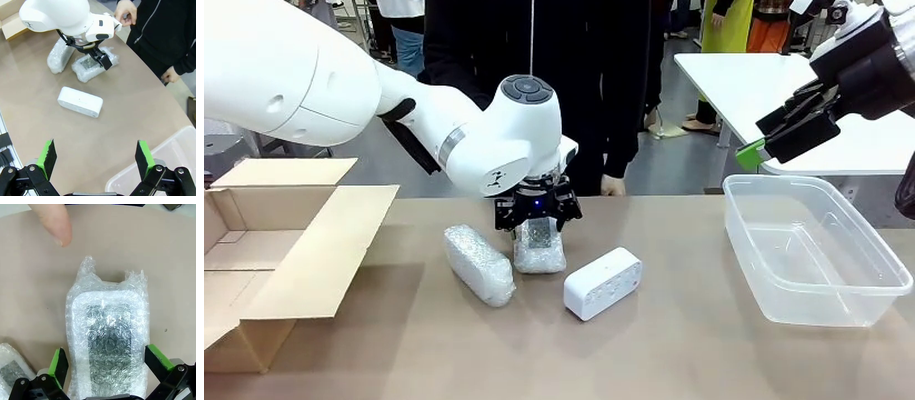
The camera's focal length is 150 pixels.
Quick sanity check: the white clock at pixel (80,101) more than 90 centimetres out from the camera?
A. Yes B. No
B

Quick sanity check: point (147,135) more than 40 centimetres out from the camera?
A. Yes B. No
A

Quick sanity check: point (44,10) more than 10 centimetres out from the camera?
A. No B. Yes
B

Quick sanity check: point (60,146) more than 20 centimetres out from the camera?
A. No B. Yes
B

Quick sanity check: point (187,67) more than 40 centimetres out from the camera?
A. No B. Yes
B

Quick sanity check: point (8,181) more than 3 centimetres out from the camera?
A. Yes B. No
A

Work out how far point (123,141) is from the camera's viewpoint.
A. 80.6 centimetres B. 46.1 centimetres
B

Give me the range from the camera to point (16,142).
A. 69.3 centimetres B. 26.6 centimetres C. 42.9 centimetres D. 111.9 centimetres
C

